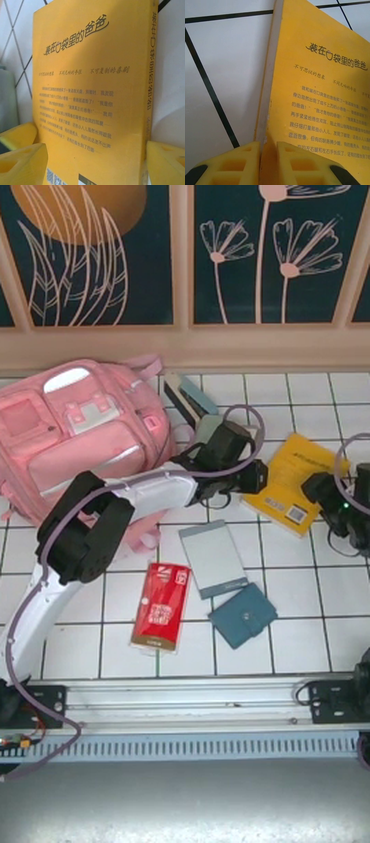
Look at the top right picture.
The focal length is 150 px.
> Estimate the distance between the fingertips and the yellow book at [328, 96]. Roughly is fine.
0.07 m
